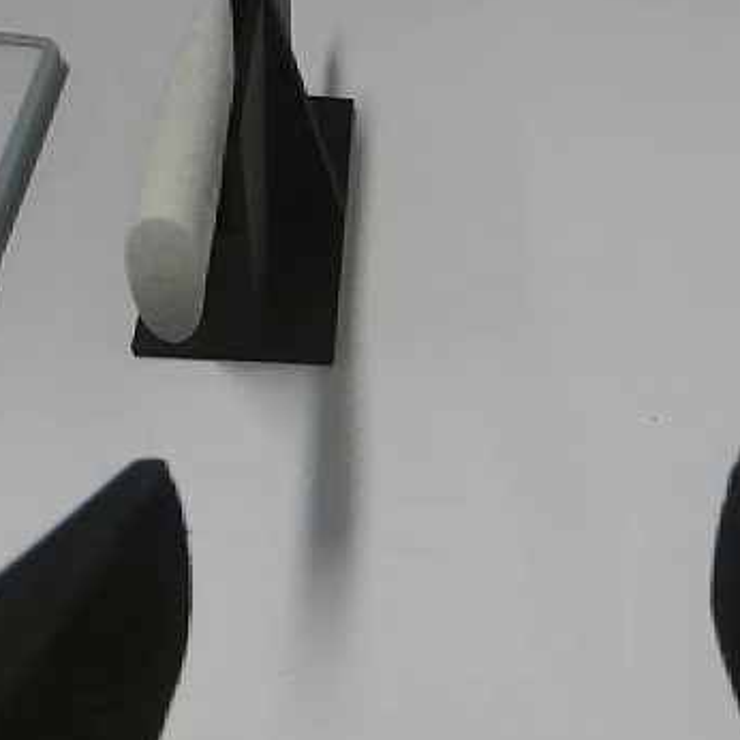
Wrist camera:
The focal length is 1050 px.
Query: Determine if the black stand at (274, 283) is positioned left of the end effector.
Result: Yes.
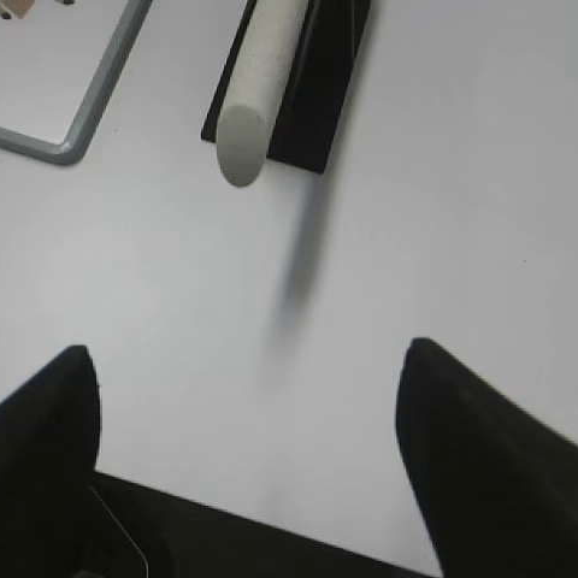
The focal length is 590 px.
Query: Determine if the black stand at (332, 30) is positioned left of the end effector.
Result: No.
